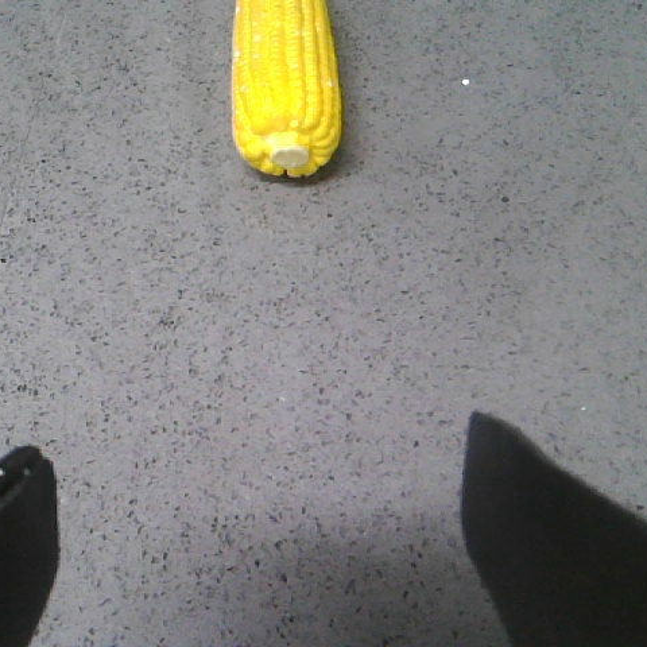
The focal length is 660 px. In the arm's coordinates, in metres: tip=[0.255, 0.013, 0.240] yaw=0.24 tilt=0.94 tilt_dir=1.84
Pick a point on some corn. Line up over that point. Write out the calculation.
Corn: at (285, 81)
Spot straight below the gripper: (285, 615)
Offset right in the picture ≈ 0.008 m
Offset up in the picture ≈ 0.210 m
Picture right, in the arm's axes = (cos(yaw), sin(yaw)) = (cos(0.24), sin(0.24)) = (0.971, 0.238)
Picture up, in the arm's axes = (-sin(yaw), cos(yaw)) = (-0.238, 0.971)
Move = offset right * picture right + offset up * picture up = 0.008 * (0.971, 0.238) + 0.210 * (-0.238, 0.971) = (-0.042, 0.206) m
Goal = tip + move = (0.255, 0.013) + (-0.042, 0.206) = (0.213, 0.219) m
Distance to move = sqrt((-0.042)^2 + 0.206^2) = 0.210 m
Already lined up (within 0.02 m)? 0.210 >= 0.02, so no
